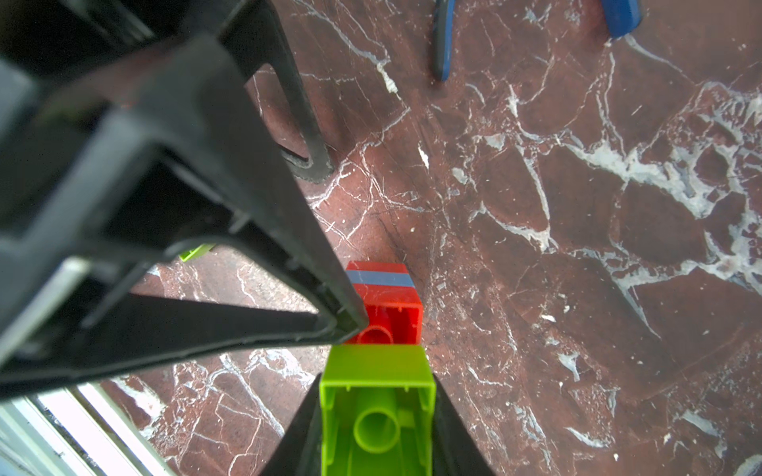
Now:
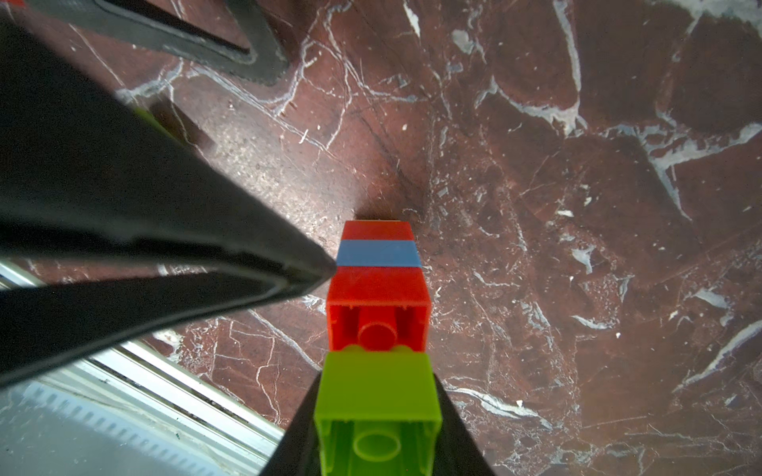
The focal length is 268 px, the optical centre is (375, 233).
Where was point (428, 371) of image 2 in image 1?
moved
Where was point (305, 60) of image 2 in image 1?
[342, 173]
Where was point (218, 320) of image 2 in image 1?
[209, 391]
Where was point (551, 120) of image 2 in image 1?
[529, 238]
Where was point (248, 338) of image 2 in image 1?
[234, 416]
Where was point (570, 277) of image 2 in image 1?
[560, 383]
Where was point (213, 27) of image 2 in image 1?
[278, 144]
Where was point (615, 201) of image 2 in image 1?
[590, 312]
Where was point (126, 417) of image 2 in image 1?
out of view
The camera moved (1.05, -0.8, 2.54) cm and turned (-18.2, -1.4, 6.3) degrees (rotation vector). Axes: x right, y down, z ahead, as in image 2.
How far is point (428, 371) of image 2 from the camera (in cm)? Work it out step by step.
Match in image 1: it moved, so can't triangulate
Estimated depth: about 7.5 cm
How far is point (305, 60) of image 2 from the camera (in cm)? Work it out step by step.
Match in image 1: (342, 173)
Lens distortion: small, but non-square pixels can throw off triangulation
Estimated depth: about 14.1 cm
